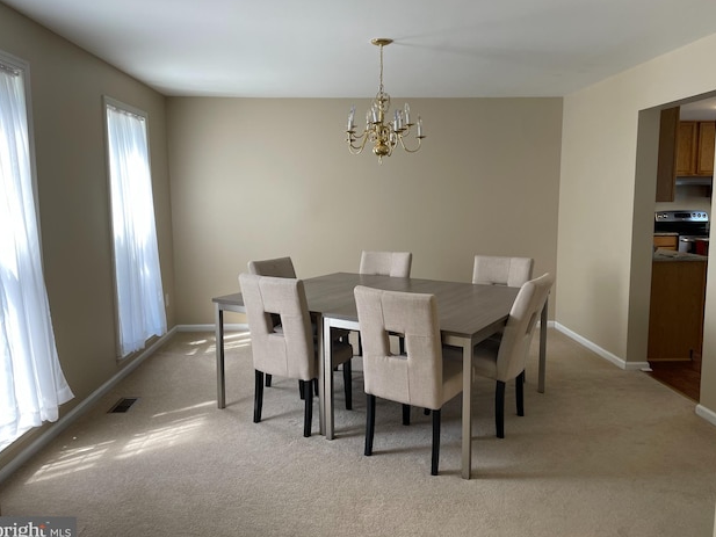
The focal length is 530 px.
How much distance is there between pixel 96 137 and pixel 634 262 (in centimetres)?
423

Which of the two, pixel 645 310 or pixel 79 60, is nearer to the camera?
pixel 79 60

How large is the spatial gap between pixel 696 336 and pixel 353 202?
3.39 metres

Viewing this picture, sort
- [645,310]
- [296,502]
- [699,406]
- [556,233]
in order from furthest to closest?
[556,233]
[645,310]
[699,406]
[296,502]

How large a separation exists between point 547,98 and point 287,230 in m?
3.03

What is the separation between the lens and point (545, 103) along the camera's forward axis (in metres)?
5.46

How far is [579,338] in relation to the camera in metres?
5.15

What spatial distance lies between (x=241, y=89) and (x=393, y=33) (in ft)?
7.35

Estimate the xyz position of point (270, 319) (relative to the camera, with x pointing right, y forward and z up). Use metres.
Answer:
(-0.53, 3.23, -0.31)

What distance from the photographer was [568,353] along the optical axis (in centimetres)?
478

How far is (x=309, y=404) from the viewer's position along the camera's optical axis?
3129 millimetres

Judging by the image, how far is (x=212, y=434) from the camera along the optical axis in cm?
319

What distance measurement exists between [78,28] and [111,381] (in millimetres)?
2443

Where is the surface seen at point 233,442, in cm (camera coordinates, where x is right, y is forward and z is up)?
(-72, 308, -101)

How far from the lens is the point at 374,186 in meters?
5.56

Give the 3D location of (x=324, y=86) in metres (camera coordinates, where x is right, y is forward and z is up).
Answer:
(-0.31, 4.89, 1.69)

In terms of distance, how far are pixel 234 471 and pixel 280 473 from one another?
24 cm

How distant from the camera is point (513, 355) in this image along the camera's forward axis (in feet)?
9.78

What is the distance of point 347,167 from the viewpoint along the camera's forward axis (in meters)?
5.53

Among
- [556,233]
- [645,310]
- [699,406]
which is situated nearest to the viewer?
[699,406]

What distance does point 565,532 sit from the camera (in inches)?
87.4

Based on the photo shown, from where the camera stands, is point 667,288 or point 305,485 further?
point 667,288

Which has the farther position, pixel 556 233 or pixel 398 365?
pixel 556 233
